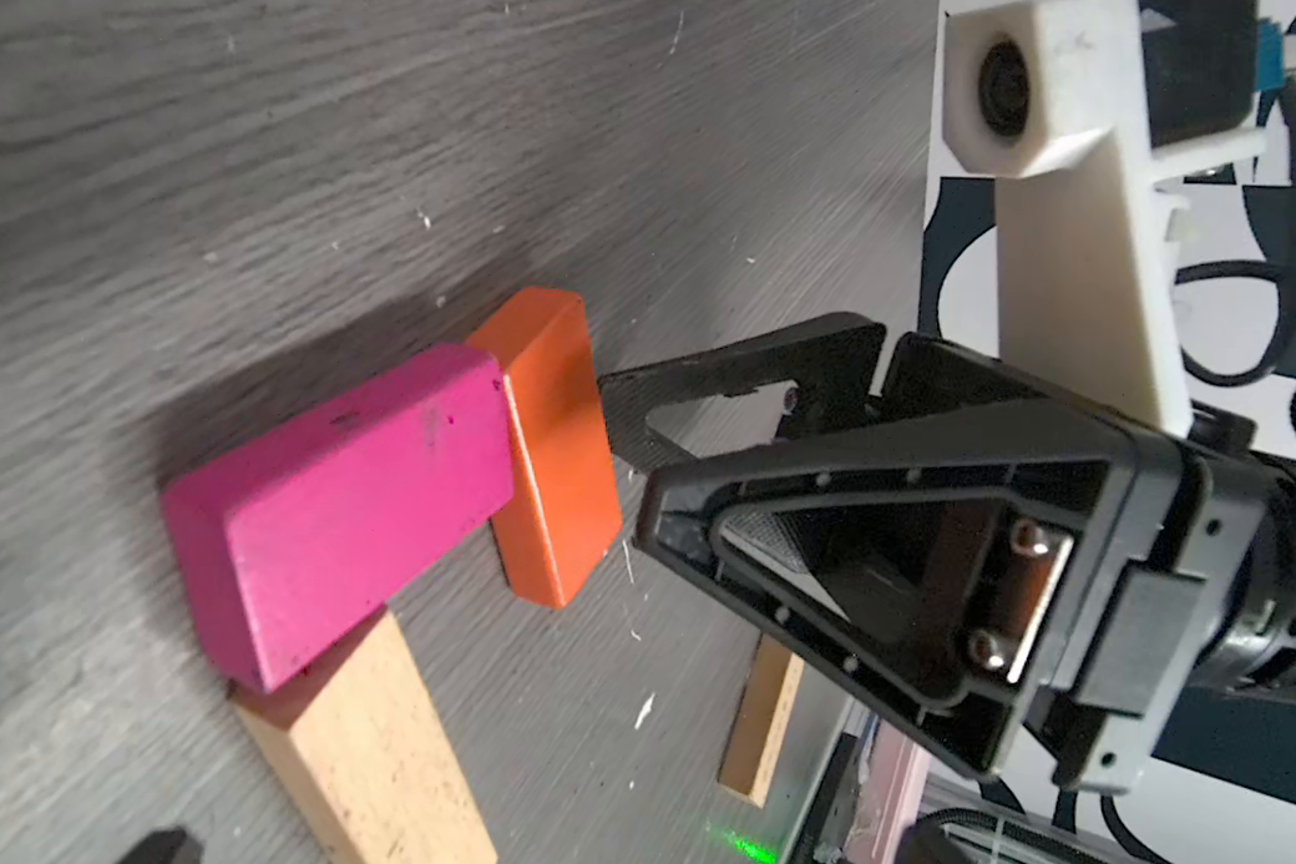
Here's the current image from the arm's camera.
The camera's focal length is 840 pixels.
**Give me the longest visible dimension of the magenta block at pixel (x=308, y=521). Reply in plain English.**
About 0.060 m.

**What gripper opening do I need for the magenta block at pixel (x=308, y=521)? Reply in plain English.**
0.031 m, roughly.

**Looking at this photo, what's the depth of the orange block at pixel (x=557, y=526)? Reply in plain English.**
Roughly 0.173 m.

